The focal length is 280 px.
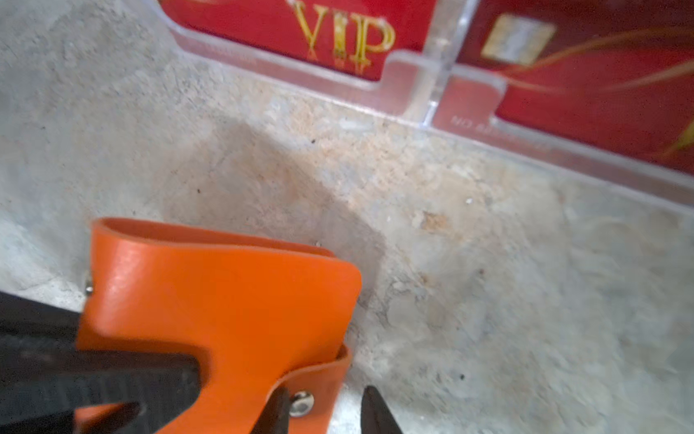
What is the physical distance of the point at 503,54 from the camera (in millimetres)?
70

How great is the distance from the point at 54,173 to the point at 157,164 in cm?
6.0

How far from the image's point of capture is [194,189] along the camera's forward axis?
111mm

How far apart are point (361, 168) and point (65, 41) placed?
13.8cm

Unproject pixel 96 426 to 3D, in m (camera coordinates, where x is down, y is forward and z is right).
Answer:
(0.052, 0.062, -0.067)

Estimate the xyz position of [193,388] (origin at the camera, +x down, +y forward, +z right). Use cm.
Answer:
(4.6, 7.2, -4.4)

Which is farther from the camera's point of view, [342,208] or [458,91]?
[342,208]

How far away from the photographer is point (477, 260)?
96 millimetres

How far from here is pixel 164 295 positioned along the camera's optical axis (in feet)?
0.210

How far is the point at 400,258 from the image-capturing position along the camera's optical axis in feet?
0.328

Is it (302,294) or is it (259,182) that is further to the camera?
(259,182)

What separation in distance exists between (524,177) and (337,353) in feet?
0.262

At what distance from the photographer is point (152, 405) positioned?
65mm

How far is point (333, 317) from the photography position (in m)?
0.088

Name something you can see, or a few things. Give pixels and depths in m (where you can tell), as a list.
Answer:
- grey marbled tabletop [496,299]: 0.096 m
- clear acrylic tiered rack [410,76]

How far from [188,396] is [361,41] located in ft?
0.340

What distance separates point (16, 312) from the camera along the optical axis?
2.28 inches
